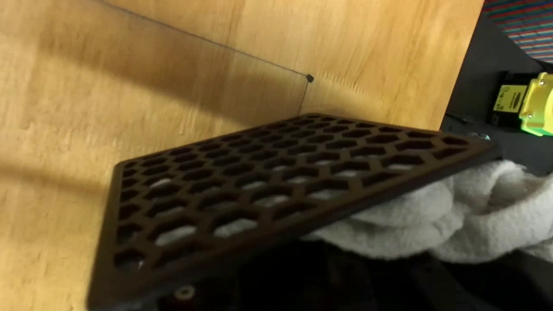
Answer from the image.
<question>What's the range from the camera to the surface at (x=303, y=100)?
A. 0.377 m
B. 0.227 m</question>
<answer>B</answer>
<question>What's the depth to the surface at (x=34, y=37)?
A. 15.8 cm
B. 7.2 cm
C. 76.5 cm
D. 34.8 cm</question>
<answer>A</answer>
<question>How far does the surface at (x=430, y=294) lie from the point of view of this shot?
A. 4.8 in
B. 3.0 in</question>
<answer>B</answer>
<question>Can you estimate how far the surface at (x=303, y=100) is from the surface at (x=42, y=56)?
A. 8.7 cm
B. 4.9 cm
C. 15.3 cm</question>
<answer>C</answer>
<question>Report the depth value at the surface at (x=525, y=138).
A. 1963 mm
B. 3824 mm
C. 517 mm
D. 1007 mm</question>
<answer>C</answer>
